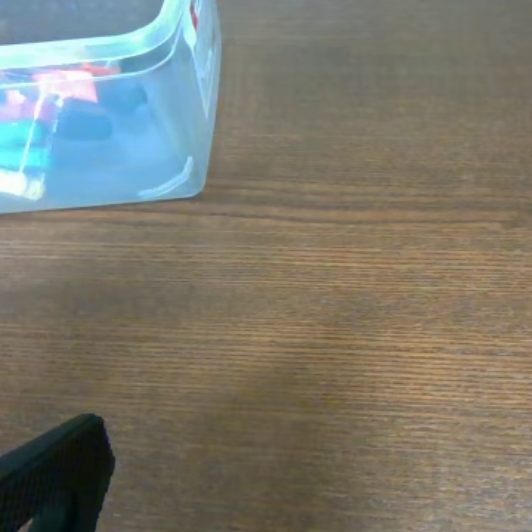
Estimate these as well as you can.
how far to the container at 45,98 from the fingertips
A) 19.6 centimetres
B) 4.9 centimetres
C) 9.8 centimetres
A
